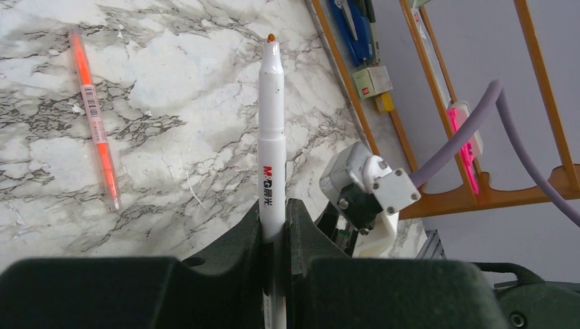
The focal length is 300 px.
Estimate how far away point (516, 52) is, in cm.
59.8
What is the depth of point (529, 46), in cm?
40.1
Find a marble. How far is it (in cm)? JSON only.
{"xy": [174, 51], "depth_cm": 31.0}
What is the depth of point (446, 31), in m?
0.66
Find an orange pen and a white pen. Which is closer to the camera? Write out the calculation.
Orange pen: at (79, 55), depth ≈ 23.4 cm
White pen: at (271, 89), depth ≈ 9.0 cm
Compare the depths: 9.0 < 23.4
Answer: white pen
